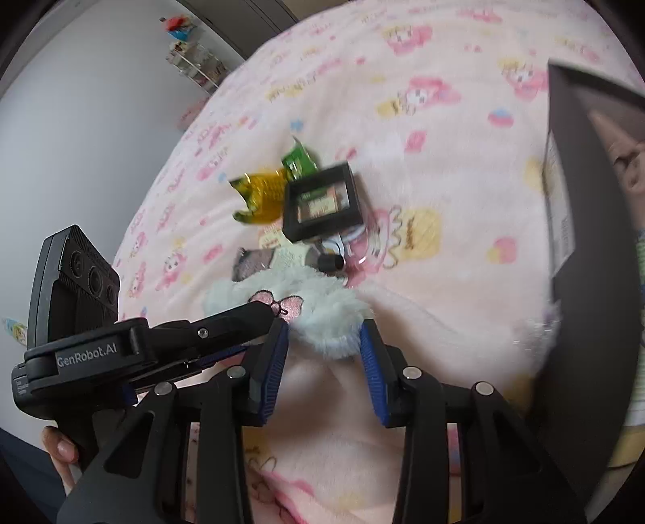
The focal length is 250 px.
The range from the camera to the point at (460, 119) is 186 mm.
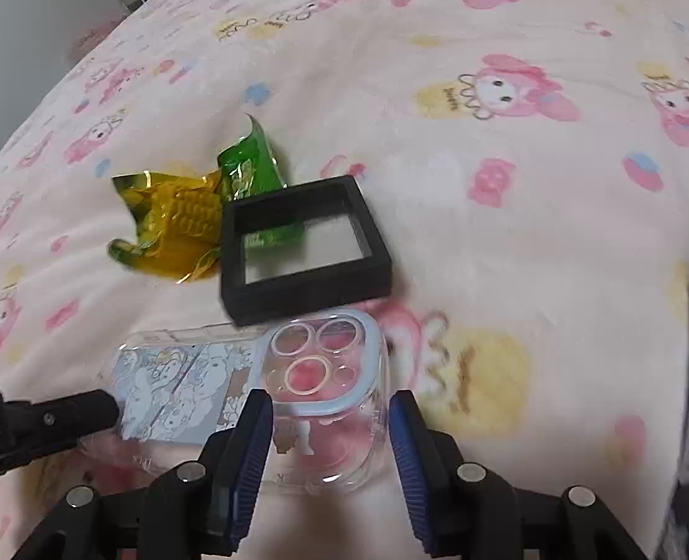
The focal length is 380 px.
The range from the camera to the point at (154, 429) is 141 mm.
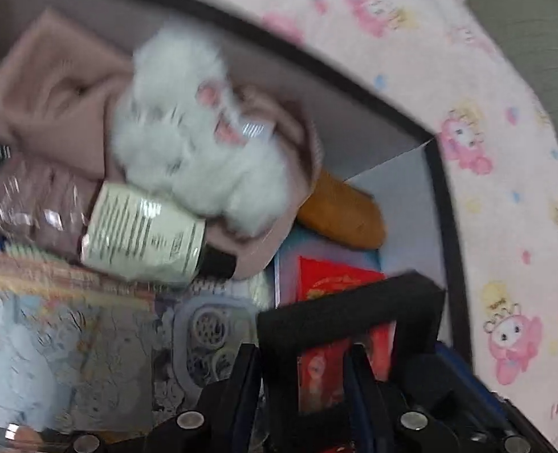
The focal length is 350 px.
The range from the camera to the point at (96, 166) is 131 mm.
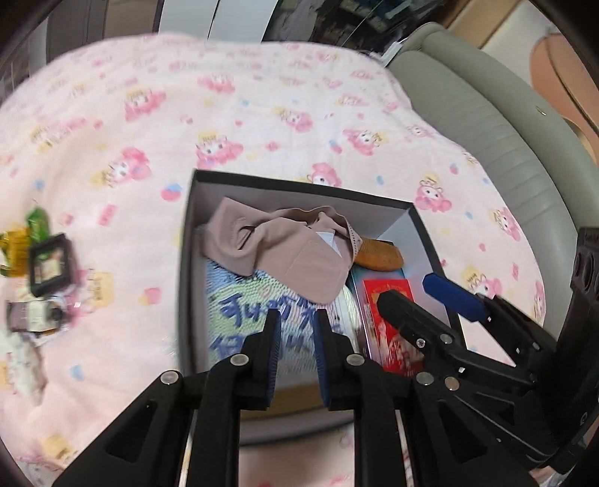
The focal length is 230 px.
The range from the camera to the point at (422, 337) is 99 mm.
